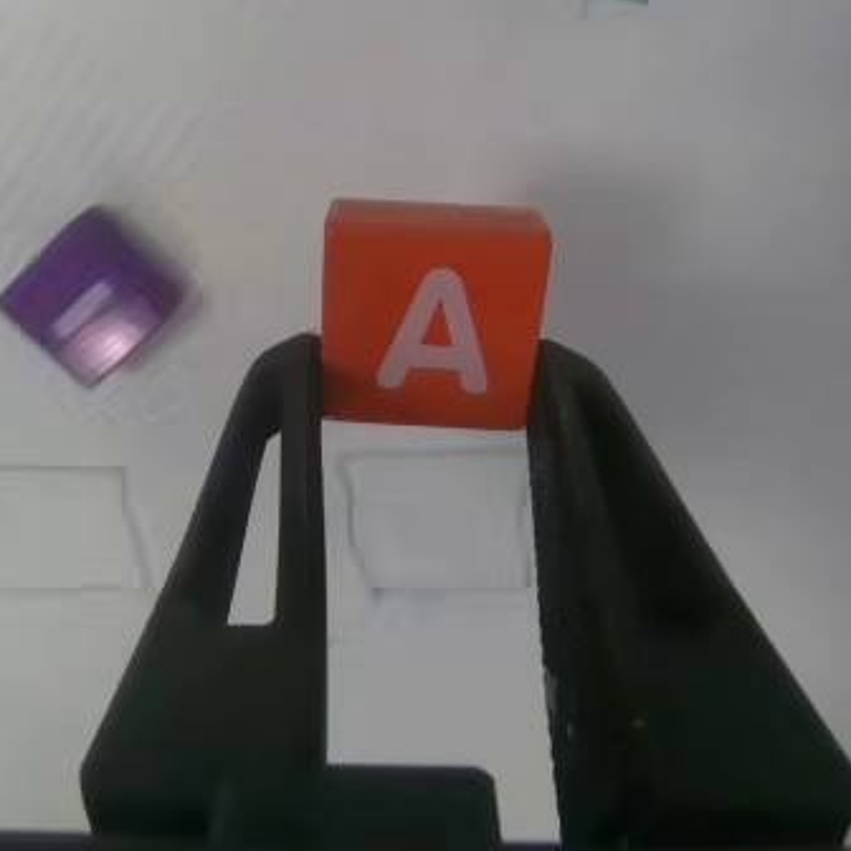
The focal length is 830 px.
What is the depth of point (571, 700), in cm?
8.8
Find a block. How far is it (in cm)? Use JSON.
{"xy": [436, 315], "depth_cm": 11.4}
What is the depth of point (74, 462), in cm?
22.5
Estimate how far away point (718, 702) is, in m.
0.072
